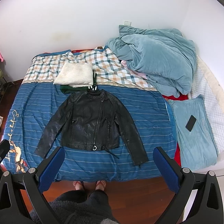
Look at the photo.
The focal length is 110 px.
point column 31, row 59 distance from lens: 1228 mm.
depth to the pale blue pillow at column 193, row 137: 703 mm.
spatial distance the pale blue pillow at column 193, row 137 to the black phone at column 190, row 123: 130 mm.
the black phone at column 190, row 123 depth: 754 mm.
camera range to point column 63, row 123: 693 mm.
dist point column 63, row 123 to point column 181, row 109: 985 mm.
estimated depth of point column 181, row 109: 834 mm.
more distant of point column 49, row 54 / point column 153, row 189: Point column 49, row 54.
